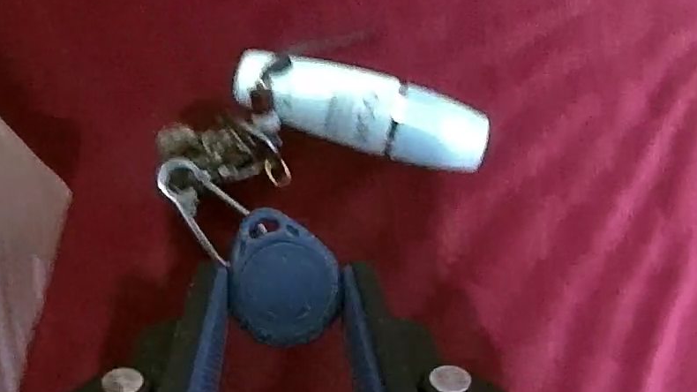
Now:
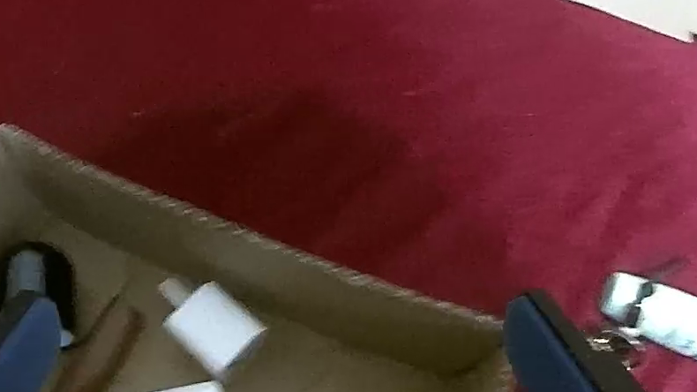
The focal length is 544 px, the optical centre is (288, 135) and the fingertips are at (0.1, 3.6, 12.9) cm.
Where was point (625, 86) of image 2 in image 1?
out of view
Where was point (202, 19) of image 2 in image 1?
out of view
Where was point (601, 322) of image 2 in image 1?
[242, 115]
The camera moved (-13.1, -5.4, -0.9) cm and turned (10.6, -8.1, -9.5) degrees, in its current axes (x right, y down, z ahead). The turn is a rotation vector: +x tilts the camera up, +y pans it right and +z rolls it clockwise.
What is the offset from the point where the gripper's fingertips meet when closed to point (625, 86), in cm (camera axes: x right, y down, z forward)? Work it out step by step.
In image 1: out of view, so can't triangulate
Depth by eye ≈ 28.4 cm
Right of the camera ≈ 20.5 cm
Down from the camera ≈ -3.0 cm
Offset = (right, down, depth) - fingertips = (20.5, -3.0, 28.4) - (0.1, 3.6, 12.9) = (20.4, -6.6, 15.5) cm
Would the fingertips close on that exact spot? no
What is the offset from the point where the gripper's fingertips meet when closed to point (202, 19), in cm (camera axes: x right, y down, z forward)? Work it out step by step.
In image 1: out of view, so can't triangulate
Depth by eye ≈ 32.7 cm
Right of the camera ≈ -5.3 cm
Down from the camera ≈ -7.1 cm
Offset = (right, down, depth) - fingertips = (-5.3, -7.1, 32.7) - (0.1, 3.6, 12.9) = (-5.4, -10.7, 19.8) cm
Would the fingertips close on that exact spot? no
